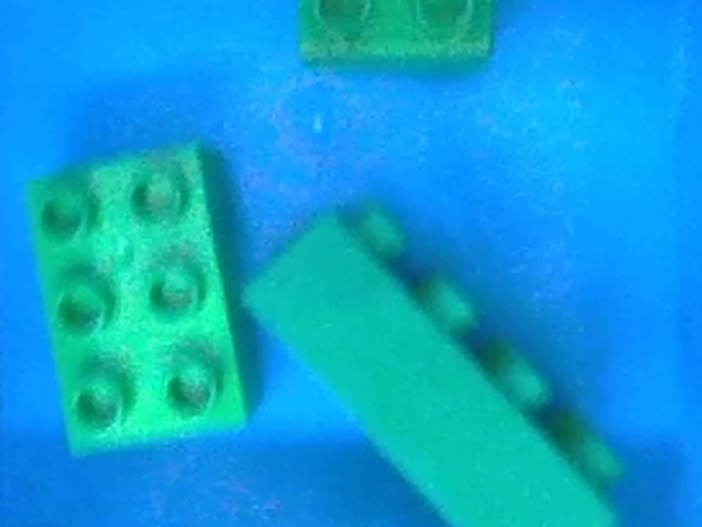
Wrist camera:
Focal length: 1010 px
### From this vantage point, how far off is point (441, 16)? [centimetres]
16.1 centimetres

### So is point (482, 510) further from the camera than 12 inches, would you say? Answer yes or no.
No

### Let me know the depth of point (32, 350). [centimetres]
18.7 centimetres

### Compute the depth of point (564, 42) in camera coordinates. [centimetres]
17.8 centimetres

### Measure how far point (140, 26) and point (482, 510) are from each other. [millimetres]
104 millimetres

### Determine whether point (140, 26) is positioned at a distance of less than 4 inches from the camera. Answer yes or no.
No

